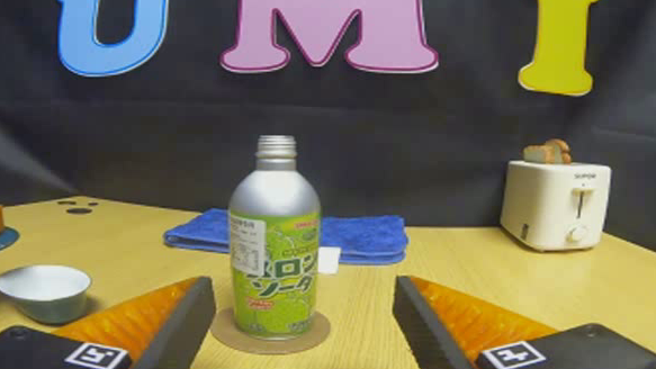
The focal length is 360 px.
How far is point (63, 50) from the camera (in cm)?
61.5
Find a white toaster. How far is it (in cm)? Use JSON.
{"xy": [555, 195], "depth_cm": 40.1}
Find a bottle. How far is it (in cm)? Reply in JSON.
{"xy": [275, 212], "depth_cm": 23.7}
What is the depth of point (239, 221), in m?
0.244
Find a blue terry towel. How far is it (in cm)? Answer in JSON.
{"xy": [370, 236], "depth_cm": 50.2}
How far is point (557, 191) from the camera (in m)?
0.398
